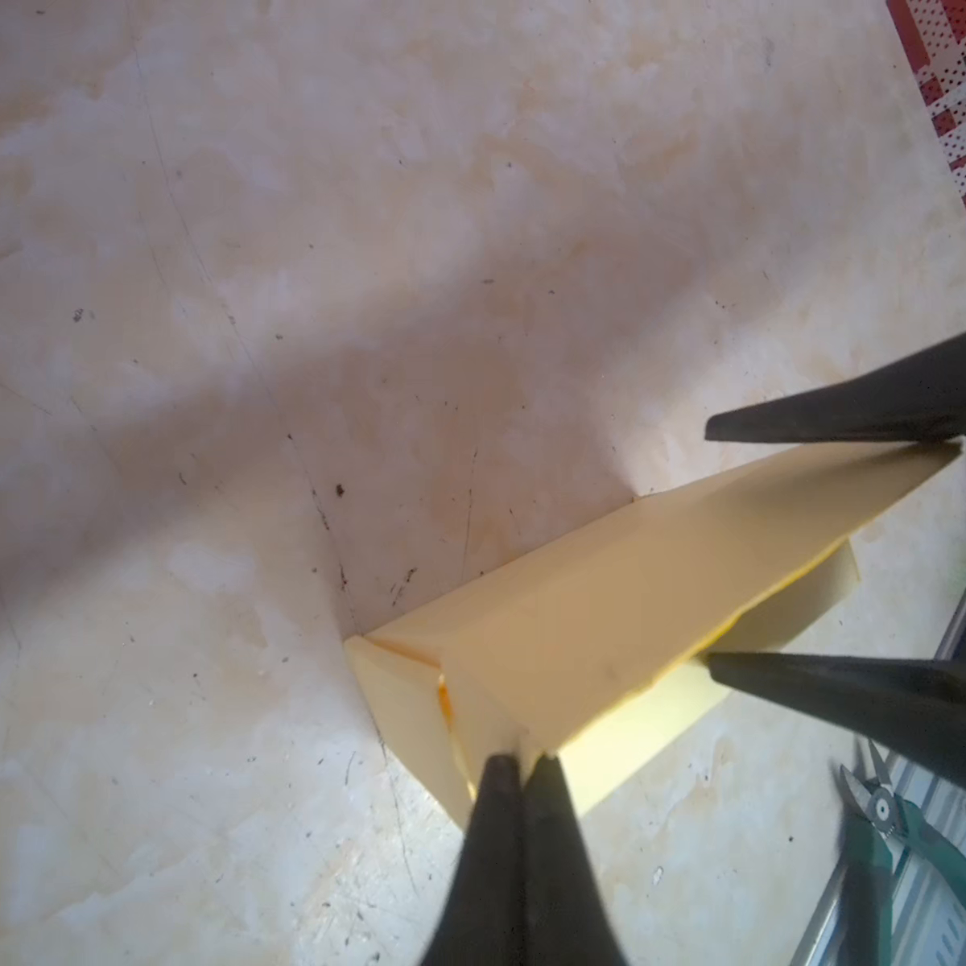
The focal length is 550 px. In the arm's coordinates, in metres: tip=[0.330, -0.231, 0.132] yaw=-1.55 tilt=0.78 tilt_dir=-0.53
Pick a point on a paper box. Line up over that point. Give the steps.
Paper box: at (458, 709)
Where the gripper would land: (450, 744)
Offset right in the image ~ 0.002 m
Offset up in the image ~ 0.006 m
Image right, in the arm's axes = (cos(yaw), sin(yaw)) = (cos(-1.55), sin(-1.55)) = (0.021, -1.000)
Image up, in the arm's axes = (-sin(yaw), cos(yaw)) = (1.000, 0.021)
Move = offset right * image right + offset up * image up = 0.002 * (0.021, -1.000) + 0.006 * (1.000, 0.021) = (0.006, -0.002) m
New position = tip + move = (0.330, -0.231) + (0.006, -0.002) = (0.336, -0.233) m
Length of the move = sqrt(0.006**2 + (-0.002)**2) = 0.006 m
Lined up before moving (within 0.02 m)? 0.006 < 0.02, so yes
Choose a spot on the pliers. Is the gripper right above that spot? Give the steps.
Pliers: at (893, 819)
Where the gripper would land: (450, 744)
Offset right in the image ~ 0.314 m
Offset up in the image ~ -0.100 m
Image right, in the arm's axes = (cos(yaw), sin(yaw)) = (cos(-1.55), sin(-1.55)) = (0.021, -1.000)
Image up, in the arm's axes = (-sin(yaw), cos(yaw)) = (1.000, 0.021)
Move = offset right * image right + offset up * image up = 0.314 * (0.021, -1.000) + (-0.100) * (1.000, 0.021) = (-0.093, -0.316) m
New position = tip + move = (0.330, -0.231) + (-0.093, -0.316) = (0.237, -0.547) m
Length of the move = sqrt((-0.093)**2 + (-0.316)**2) = 0.329 m
Lined up (within 0.02 m)? 0.329 >= 0.02, so no
